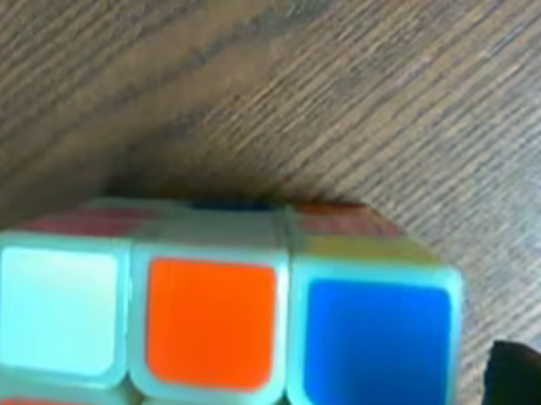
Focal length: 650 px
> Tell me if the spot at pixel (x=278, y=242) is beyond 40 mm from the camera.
yep
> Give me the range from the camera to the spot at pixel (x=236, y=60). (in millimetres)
roughly 130 mm
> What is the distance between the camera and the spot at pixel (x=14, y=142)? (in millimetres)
roughly 131 mm
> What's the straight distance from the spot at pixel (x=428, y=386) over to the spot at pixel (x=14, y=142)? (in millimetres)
roughly 95 mm
